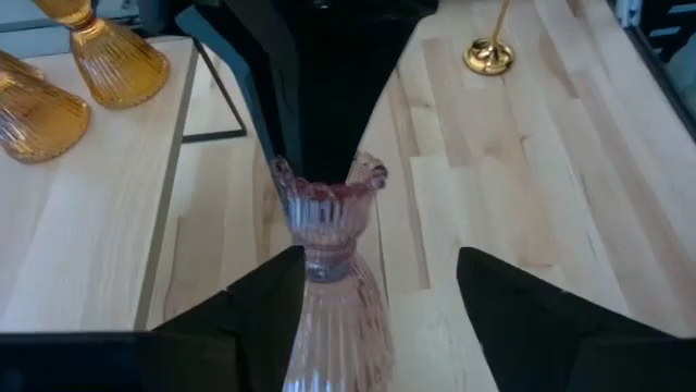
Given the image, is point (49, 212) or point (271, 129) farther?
point (49, 212)

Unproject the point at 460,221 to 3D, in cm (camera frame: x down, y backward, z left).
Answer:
(2.4, -37.9, -11.8)

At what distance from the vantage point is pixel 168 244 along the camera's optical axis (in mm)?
398

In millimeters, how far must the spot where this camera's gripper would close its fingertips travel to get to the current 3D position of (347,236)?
16

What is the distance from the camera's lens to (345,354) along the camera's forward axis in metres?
0.127

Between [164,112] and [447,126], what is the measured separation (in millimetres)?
310

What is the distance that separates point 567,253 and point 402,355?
19.5 cm

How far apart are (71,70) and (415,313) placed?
397mm

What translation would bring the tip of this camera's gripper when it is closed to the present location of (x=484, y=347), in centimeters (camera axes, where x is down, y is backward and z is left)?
(1.9, 1.9, -2.4)

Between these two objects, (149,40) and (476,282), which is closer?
(476,282)

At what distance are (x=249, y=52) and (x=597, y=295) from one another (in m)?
0.371

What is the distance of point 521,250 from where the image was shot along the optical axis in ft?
1.177

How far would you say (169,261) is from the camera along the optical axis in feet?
1.274

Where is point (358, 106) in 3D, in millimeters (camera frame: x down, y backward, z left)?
(-31, -117, -2)

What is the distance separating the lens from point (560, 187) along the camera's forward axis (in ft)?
1.264

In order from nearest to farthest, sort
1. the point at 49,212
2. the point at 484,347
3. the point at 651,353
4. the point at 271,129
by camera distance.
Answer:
1. the point at 651,353
2. the point at 484,347
3. the point at 271,129
4. the point at 49,212

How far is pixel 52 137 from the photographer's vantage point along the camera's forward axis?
27.3 cm

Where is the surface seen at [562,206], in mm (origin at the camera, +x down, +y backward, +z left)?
(7, -375, -227)

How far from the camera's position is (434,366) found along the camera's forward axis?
319mm

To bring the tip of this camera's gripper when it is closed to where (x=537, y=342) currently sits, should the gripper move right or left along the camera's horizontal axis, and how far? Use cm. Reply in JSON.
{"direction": "right", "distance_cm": 2.7}

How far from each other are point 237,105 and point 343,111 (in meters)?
0.411

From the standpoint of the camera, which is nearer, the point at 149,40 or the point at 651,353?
the point at 651,353

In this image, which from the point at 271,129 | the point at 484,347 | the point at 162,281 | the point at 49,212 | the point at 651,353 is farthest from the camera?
the point at 162,281

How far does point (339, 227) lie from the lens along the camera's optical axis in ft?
0.380

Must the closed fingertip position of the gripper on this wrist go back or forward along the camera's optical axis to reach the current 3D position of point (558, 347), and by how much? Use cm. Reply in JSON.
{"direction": "back", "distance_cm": 4.7}

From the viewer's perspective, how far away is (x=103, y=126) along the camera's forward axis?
28.9 centimetres

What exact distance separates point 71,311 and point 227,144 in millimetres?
275
